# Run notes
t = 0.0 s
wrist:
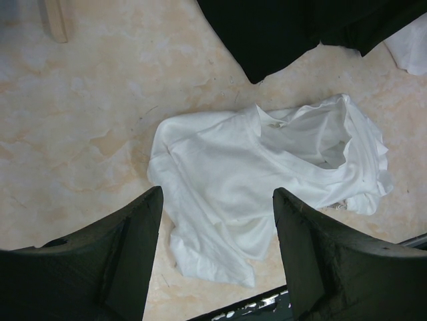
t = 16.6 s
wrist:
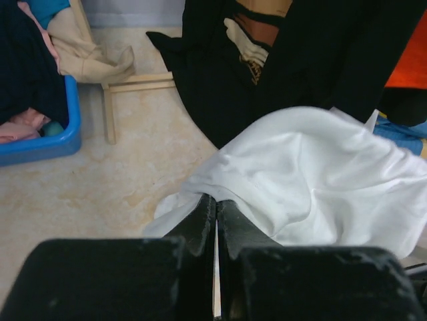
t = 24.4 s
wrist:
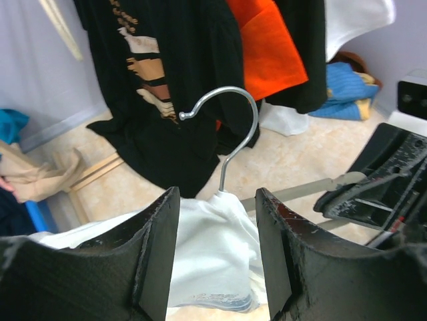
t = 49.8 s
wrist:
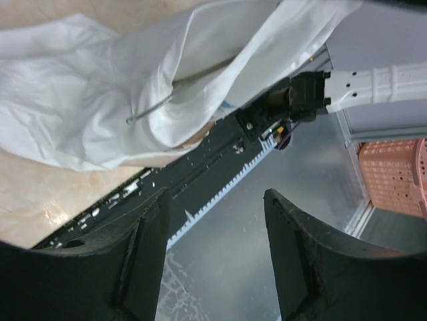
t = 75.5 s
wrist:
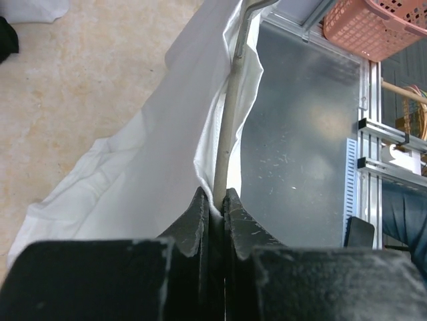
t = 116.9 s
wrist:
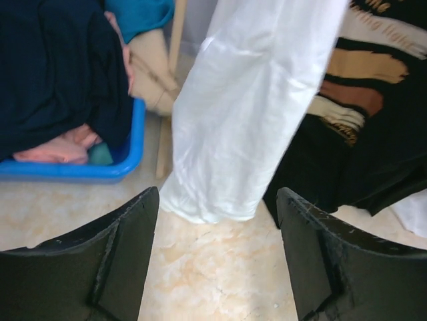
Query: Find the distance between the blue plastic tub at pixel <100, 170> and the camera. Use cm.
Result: 34.5 cm
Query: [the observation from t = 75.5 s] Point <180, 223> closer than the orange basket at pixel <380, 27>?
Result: yes
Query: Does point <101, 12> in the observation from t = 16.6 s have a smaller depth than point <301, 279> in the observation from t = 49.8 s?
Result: no
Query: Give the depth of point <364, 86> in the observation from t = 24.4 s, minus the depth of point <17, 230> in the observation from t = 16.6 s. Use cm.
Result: 21.5 cm
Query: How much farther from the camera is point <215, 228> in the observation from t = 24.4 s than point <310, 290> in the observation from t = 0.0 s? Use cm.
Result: 9.9 cm
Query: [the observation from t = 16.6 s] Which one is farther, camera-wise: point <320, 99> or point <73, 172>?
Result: point <73, 172>
